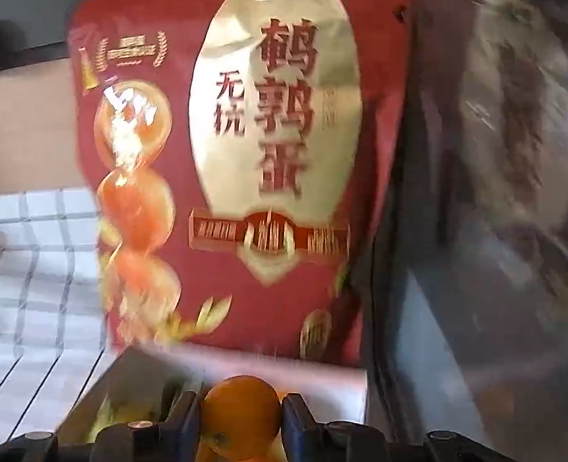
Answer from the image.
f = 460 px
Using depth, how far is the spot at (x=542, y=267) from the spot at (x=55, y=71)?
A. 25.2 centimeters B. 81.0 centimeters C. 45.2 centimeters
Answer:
C
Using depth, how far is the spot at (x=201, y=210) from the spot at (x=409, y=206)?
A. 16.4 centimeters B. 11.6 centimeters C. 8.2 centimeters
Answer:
A
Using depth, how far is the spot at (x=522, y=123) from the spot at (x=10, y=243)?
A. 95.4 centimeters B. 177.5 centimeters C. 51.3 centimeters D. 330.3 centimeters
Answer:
C
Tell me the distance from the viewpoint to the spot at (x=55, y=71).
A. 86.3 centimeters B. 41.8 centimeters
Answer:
B
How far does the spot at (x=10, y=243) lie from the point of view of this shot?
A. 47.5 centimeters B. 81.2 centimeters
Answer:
A
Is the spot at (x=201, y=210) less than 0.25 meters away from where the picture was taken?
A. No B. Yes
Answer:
A
